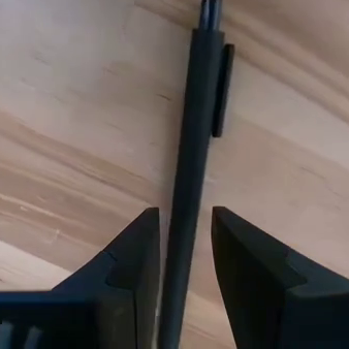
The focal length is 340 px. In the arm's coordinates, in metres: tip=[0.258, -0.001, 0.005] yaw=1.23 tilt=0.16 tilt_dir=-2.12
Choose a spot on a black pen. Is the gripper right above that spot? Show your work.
Black pen: pixel (189, 142)
Going straight down, the gripper lands at: (191, 207)
Offset right in the image ≈ -0.001 m
Offset up in the image ≈ 0.024 m
Image right, in the arm's axes = (cos(yaw), sin(yaw)) = (cos(1.23), sin(1.23)) = (0.334, 0.942)
Image up, in the arm's axes = (-sin(yaw), cos(yaw)) = (-0.942, 0.334)
Move = offset right × image right + offset up × image up = -0.001 × (0.334, 0.942) + 0.024 × (-0.942, 0.334) = (-0.023, 0.007) m
Target = tip + move = (0.258, -0.001) + (-0.023, 0.007) = (0.235, 0.006) m
Length of the move = √((-0.023)² + 0.007²) = 0.024 m
Lined up (within 0.02 m)? 0.024 ≥ 0.02, so no
